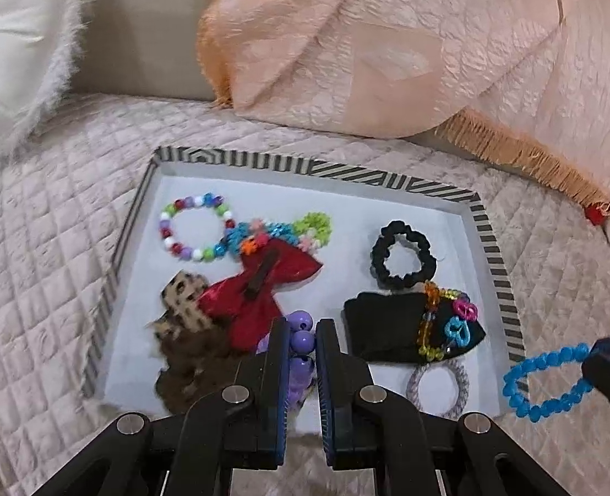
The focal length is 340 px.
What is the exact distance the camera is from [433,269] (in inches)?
11.37

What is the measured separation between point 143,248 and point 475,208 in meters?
0.327

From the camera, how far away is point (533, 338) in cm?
28.7

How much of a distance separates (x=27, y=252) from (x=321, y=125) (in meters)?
0.350

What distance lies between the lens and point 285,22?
11.65 inches

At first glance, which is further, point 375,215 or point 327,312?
point 375,215

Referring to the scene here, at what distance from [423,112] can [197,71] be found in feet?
0.943

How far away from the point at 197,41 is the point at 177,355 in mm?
305

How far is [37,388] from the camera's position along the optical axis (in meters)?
0.186

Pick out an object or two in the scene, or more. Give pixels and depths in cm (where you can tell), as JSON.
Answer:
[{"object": "striped tray", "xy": [493, 254], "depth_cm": 29.7}, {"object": "quilted pale bed", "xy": [2, 285]}]

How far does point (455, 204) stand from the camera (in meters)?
0.344

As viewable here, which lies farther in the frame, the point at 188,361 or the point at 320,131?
the point at 320,131

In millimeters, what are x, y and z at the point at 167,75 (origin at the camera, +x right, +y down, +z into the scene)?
(-186, -236, 394)

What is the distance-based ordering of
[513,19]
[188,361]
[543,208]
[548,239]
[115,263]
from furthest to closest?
[543,208], [548,239], [513,19], [115,263], [188,361]

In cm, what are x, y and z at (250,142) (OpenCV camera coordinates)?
(-6.0, -11.7, 36.2)

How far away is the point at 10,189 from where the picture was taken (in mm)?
273

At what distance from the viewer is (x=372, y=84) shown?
1.138ft

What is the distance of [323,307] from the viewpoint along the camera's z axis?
0.877 ft
